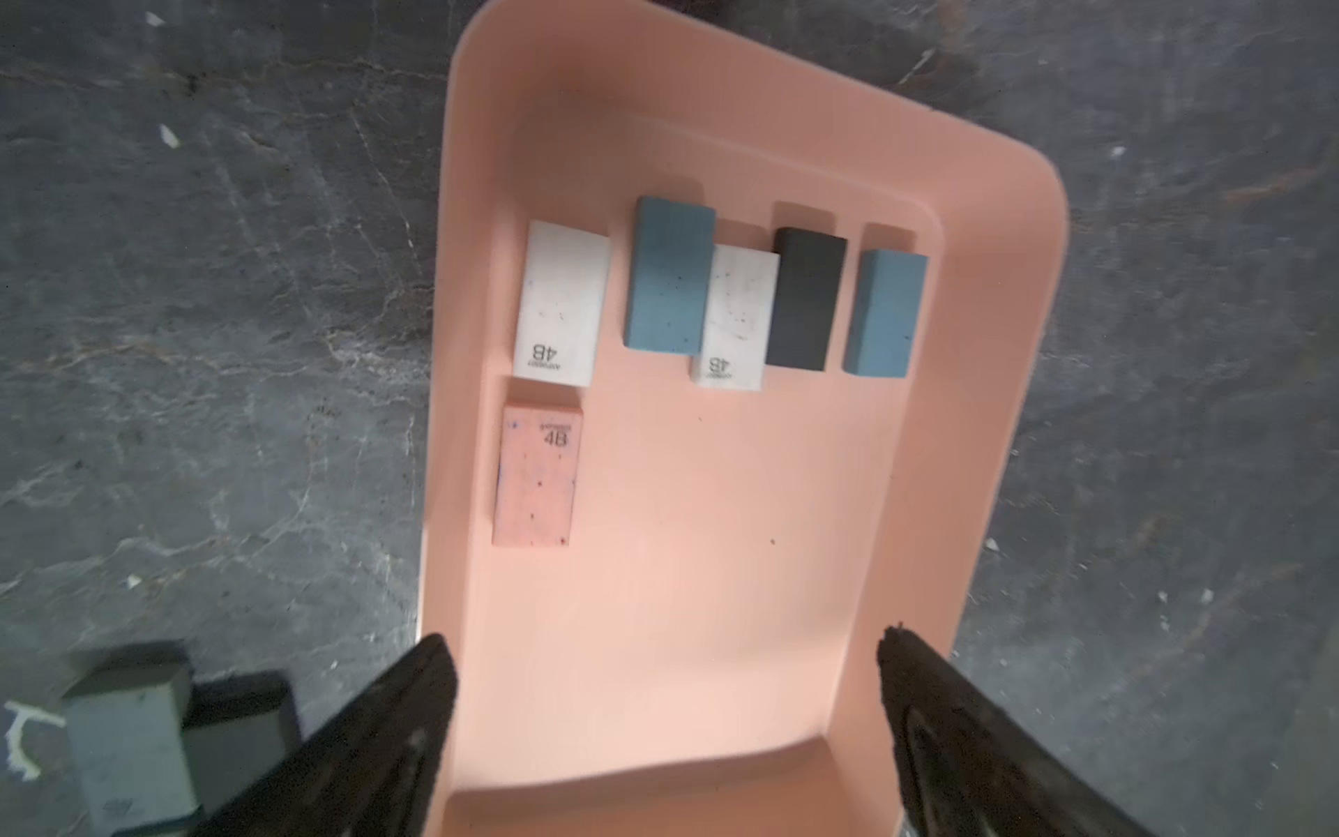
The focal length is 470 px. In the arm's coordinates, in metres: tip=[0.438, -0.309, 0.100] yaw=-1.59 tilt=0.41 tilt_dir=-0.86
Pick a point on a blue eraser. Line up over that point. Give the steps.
Blue eraser: at (671, 236)
Where the gripper would land: (601, 512)
Offset right in the image ≈ 0.022 m
Offset up in the image ≈ 0.086 m
Image right, in the arm's axes = (cos(yaw), sin(yaw)) = (cos(-1.59), sin(-1.59)) = (-0.019, -1.000)
Image up, in the arm's axes = (-sin(yaw), cos(yaw)) = (1.000, -0.019)
Move = offset right × image right + offset up × image up = 0.022 × (-0.019, -1.000) + 0.086 × (1.000, -0.019) = (0.086, -0.024) m
New position = tip + move = (0.438, -0.309) + (0.086, -0.024) = (0.524, -0.333) m
Length of the move = √(0.086² + (-0.024)²) = 0.089 m
Lined up before the move (within 0.02 m)? 0.089 ≥ 0.02, so no
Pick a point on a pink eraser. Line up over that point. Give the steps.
Pink eraser: at (541, 431)
Where the gripper would land: (601, 512)
Offset right in the image ≈ -0.019 m
Offset up in the image ≈ 0.031 m
Image right, in the arm's axes = (cos(yaw), sin(yaw)) = (cos(-1.59), sin(-1.59)) = (-0.019, -1.000)
Image up, in the arm's axes = (-sin(yaw), cos(yaw)) = (1.000, -0.019)
Move = offset right × image right + offset up × image up = -0.019 × (-0.019, -1.000) + 0.031 × (1.000, -0.019) = (0.031, 0.018) m
New position = tip + move = (0.438, -0.309) + (0.031, 0.018) = (0.469, -0.291) m
Length of the move = √(0.031² + 0.018²) = 0.036 m
Lined up before the move (within 0.02 m)? 0.036 ≥ 0.02, so no
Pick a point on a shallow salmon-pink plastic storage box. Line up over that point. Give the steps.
Shallow salmon-pink plastic storage box: at (667, 652)
Where the gripper would land: (601, 512)
Offset right in the image ≈ 0.024 m
Offset up in the image ≈ -0.061 m
Image right, in the arm's axes = (cos(yaw), sin(yaw)) = (cos(-1.59), sin(-1.59)) = (-0.019, -1.000)
Image up, in the arm's axes = (-sin(yaw), cos(yaw)) = (1.000, -0.019)
Move = offset right × image right + offset up × image up = 0.024 × (-0.019, -1.000) + (-0.061) × (1.000, -0.019) = (-0.061, -0.023) m
New position = tip + move = (0.438, -0.309) + (-0.061, -0.023) = (0.377, -0.332) m
Length of the move = √((-0.061)² + (-0.023)²) = 0.065 m
Lined up before the move (within 0.02 m)? 0.065 ≥ 0.02, so no
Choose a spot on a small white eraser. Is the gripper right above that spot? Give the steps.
Small white eraser: at (565, 283)
Where the gripper would land: (601, 512)
Offset right in the image ≈ -0.010 m
Offset up in the image ≈ 0.073 m
Image right, in the arm's axes = (cos(yaw), sin(yaw)) = (cos(-1.59), sin(-1.59)) = (-0.019, -1.000)
Image up, in the arm's axes = (-sin(yaw), cos(yaw)) = (1.000, -0.019)
Move = offset right × image right + offset up × image up = -0.010 × (-0.019, -1.000) + 0.073 × (1.000, -0.019) = (0.073, 0.009) m
New position = tip + move = (0.438, -0.309) + (0.073, 0.009) = (0.511, -0.300) m
Length of the move = √(0.073² + 0.009²) = 0.074 m
Lined up (within 0.02 m)? 0.074 ≥ 0.02, so no
